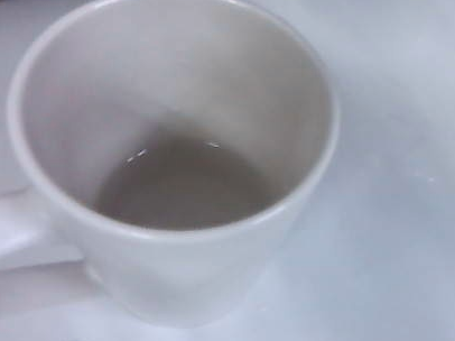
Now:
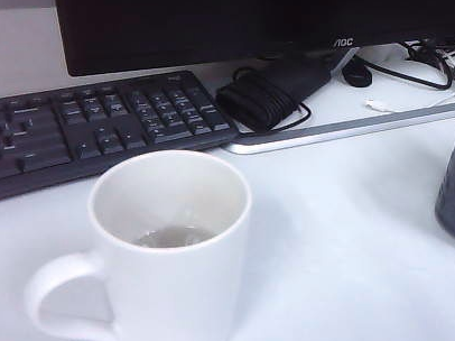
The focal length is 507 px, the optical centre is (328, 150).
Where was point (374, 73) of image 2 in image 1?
out of view
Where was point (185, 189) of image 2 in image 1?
[201, 57]
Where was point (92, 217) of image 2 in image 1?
[18, 142]
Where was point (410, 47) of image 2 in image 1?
out of view
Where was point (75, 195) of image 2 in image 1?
[12, 19]
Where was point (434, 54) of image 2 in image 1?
out of view
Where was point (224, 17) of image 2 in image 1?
out of view
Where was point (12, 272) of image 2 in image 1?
out of view
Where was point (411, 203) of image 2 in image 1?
out of view
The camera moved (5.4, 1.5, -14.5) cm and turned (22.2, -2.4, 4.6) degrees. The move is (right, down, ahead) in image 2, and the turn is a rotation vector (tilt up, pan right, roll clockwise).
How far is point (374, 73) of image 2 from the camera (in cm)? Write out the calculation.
Same point in image 1: out of view, so can't triangulate
Depth by eye ≈ 70.4 cm
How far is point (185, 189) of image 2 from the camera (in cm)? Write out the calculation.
Same point in image 1: (201, 57)
Lens distortion: small
Without the rotation = (201, 57) rotated by (-22.2, 2.4, -4.6) degrees = (224, 265)
Shift in y = 265 - 189 = 76 px
Pixels from centre = 265 - 150 = 115 px
Depth = (focal length * move down - pixels from centre * move ahead) / shift = (507 * 1.5 - 115 * (-14.5)) / 76 = (760.5 - (-1667.5)) / 76 = 2428 / 76 = 31.9 cm
